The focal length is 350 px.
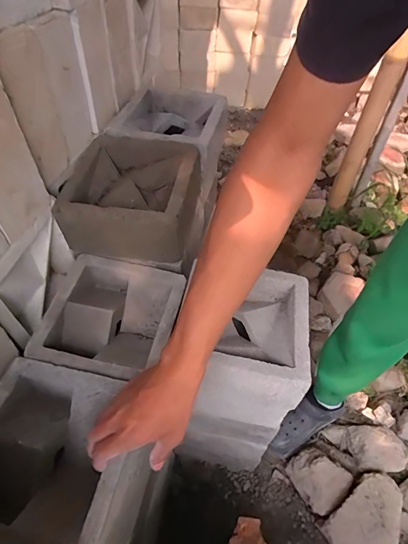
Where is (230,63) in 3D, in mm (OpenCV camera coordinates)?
(153, -1192, 1976)

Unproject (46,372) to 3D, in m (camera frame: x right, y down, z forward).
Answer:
(-0.217, 0.137, 0.474)

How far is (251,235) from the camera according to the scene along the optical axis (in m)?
0.323

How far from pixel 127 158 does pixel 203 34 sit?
154.7 centimetres

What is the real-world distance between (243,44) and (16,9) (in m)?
1.804

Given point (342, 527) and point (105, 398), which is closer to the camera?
point (105, 398)

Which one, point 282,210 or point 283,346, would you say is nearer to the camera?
point 282,210

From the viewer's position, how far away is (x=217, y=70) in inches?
77.43

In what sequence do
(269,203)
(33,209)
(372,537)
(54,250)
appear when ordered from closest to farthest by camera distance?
(269,203)
(33,209)
(54,250)
(372,537)

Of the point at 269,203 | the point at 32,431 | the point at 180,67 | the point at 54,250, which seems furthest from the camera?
the point at 180,67

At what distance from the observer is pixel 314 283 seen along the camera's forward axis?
4.050ft

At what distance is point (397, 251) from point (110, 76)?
63.6 cm

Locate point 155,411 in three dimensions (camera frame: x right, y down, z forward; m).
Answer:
(-0.050, 0.145, 0.360)

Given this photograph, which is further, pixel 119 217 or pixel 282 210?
pixel 119 217

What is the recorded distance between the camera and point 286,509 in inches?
31.36

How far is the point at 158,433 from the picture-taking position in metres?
0.370

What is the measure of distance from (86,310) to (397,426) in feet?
2.882

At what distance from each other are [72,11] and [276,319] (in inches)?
22.67

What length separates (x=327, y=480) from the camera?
2.561 ft

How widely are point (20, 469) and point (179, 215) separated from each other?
394 millimetres

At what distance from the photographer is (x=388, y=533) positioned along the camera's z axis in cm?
72.8

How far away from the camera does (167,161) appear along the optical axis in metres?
0.623

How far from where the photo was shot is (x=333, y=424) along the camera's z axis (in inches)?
37.00
